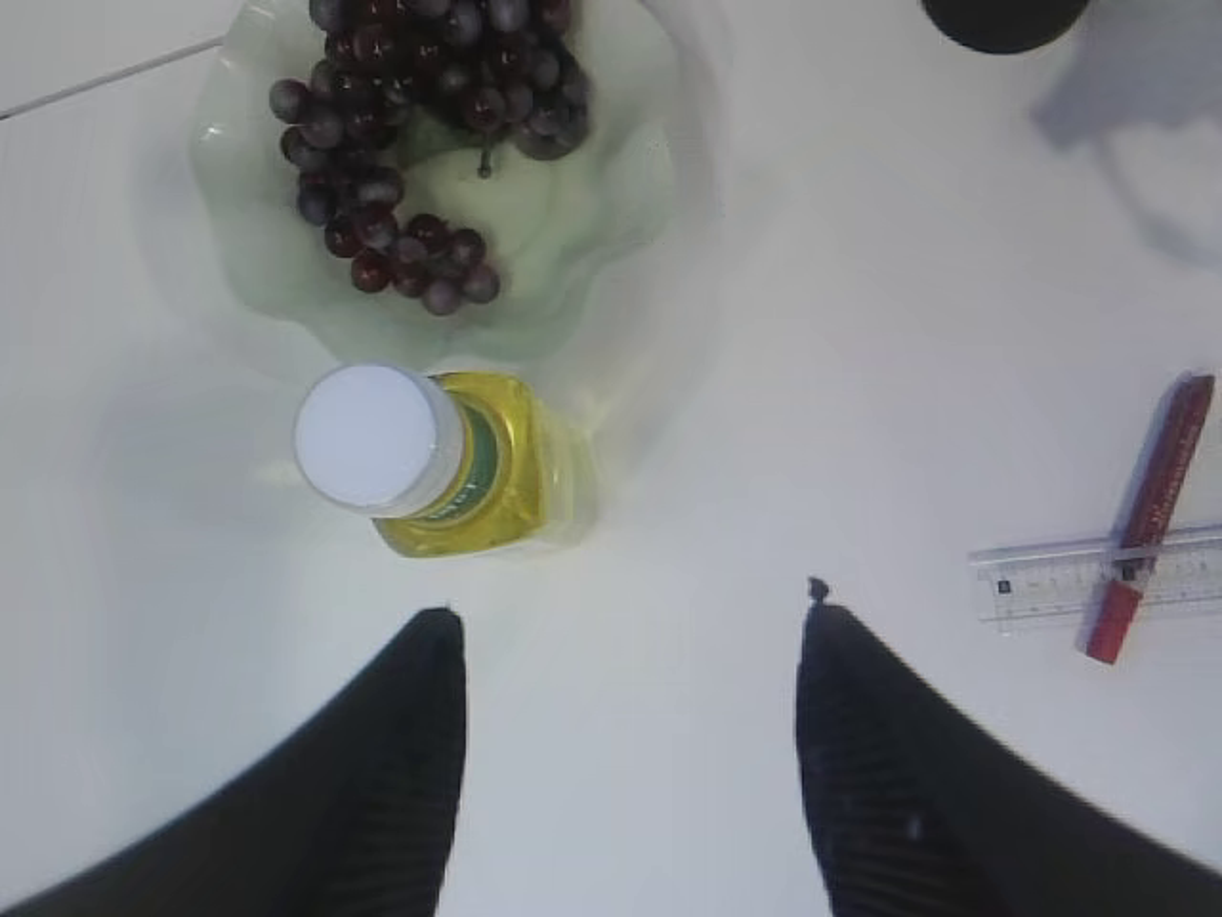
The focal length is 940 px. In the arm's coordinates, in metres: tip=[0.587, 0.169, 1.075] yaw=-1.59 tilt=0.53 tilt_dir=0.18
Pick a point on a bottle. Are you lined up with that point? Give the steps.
Bottle: pixel (455, 459)
Spot straight below the gripper: (697, 604)
Gap right in the picture ≈ -0.060 m
Gap up in the picture ≈ 0.044 m
Picture right, in the arm's axes = (cos(yaw), sin(yaw)) = (cos(-1.59), sin(-1.59)) = (-0.019, -1.000)
Picture up, in the arm's axes = (-sin(yaw), cos(yaw)) = (1.000, -0.019)
Move = gap right * picture right + gap up * picture up = -0.060 * (-0.019, -1.000) + 0.044 * (1.000, -0.019) = (0.045, 0.059) m
Target = tip + move = (0.587, 0.169) + (0.045, 0.059) = (0.632, 0.228) m
Length of the move = sqrt(0.045^2 + 0.059^2) = 0.074 m
Lined up (within 0.02 m)? 0.074 >= 0.02, so no
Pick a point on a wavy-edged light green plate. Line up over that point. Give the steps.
Wavy-edged light green plate: pixel (558, 220)
Spot straight below the gripper: (697, 604)
Gap right in the picture ≈ -0.067 m
Gap up in the picture ≈ 0.185 m
Picture right, in the arm's axes = (cos(yaw), sin(yaw)) = (cos(-1.59), sin(-1.59)) = (-0.019, -1.000)
Picture up, in the arm's axes = (-sin(yaw), cos(yaw)) = (1.000, -0.019)
Move = gap right * picture right + gap up * picture up = -0.067 * (-0.019, -1.000) + 0.185 * (1.000, -0.019) = (0.186, 0.063) m
Target = tip + move = (0.587, 0.169) + (0.186, 0.063) = (0.773, 0.232) m
Length of the move = sqrt(0.186^2 + 0.063^2) = 0.196 m
Lined up before the move (within 0.02 m)? 0.196 >= 0.02, so no
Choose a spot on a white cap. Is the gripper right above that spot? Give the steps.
White cap: pixel (379, 434)
Spot straight below the gripper: (697, 604)
Gap right in the picture ≈ -0.076 m
Gap up in the picture ≈ 0.049 m
Picture right, in the arm's axes = (cos(yaw), sin(yaw)) = (cos(-1.59), sin(-1.59)) = (-0.019, -1.000)
Picture up, in the arm's axes = (-sin(yaw), cos(yaw)) = (1.000, -0.019)
Move = gap right * picture right + gap up * picture up = -0.076 * (-0.019, -1.000) + 0.049 * (1.000, -0.019) = (0.050, 0.075) m
Target = tip + move = (0.587, 0.169) + (0.050, 0.075) = (0.637, 0.244) m
Length of the move = sqrt(0.050^2 + 0.075^2) = 0.090 m
Lined up (within 0.02 m)? 0.090 >= 0.02, so no
